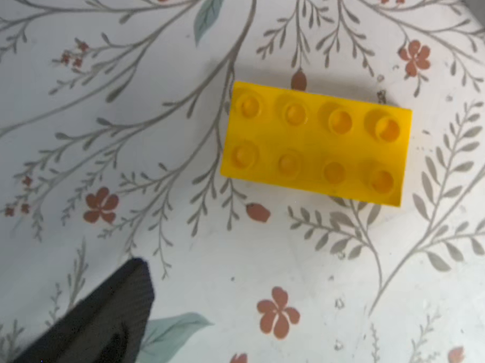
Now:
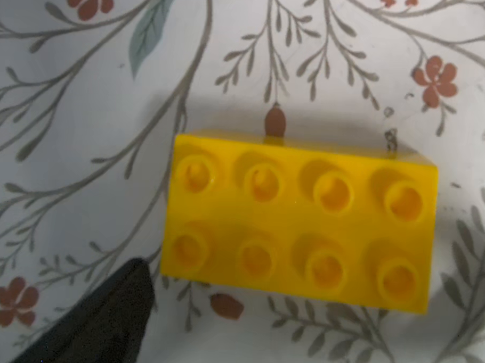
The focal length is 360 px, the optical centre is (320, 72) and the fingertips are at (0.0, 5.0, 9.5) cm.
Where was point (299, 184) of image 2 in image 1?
[318, 116]
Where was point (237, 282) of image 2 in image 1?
[273, 180]
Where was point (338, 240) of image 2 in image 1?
[343, 154]
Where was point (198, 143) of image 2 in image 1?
[250, 86]
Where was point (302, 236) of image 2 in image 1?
[319, 150]
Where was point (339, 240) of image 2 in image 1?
[343, 154]
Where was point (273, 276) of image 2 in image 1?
[298, 176]
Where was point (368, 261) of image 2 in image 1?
[362, 169]
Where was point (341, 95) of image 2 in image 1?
[347, 64]
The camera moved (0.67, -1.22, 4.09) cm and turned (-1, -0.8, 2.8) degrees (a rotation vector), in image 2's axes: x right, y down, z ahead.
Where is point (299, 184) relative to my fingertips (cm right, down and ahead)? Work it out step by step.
In image 1: (318, 116)
Lens distortion: small
Without the rotation = (318, 116) rotated by (1, 0.8, -2.8) degrees = (325, 110)
Shift in y = 110 - 184 = -74 px
Pixels from centre = 110 - 72 = 38 px
Depth = (focal length * move down - pixels from centre * move ahead) / shift = (360 * (-1.22) - 38 * 4.09) / (-74) = (-439.2 - 155.42) / (-74) = -594.62 / (-74) = 8.0 cm
Right of the camera ~ -0.5 cm
Down from the camera ~ 2.3 cm
From the fingertips = (right, down, depth) - fingertips = (-0.5, 2.3, 8.0) - (0.0, 5.0, 9.5) = (-0.5, -2.7, -1.5) cm
Would closing now pinch that exact spot? no
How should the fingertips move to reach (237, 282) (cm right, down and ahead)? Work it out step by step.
In image 1: (273, 180)
Lens distortion: small
Without the rotation = (273, 180) rotated by (1, 0.8, -2.8) degrees = (283, 175)
Shift in y = 175 - 282 = -107 px
Pixels from centre = 175 - 72 = 103 px
Depth = (focal length * move down - pixels from centre * move ahead) / shift = (360 * (-1.22) - 103 * 4.09) / (-107) = (-439.2 - 421.27) / (-107) = -860.47 / (-107) = 8.0 cm
Right of the camera ~ -1.8 cm
Down from the camera ~ 4.4 cm
From the fingertips = (right, down, depth) - fingertips = (-1.8, 4.4, 8.0) - (0.0, 5.0, 9.5) = (-1.8, -0.6, -1.5) cm
Would closing now pinch that exact spot? maybe
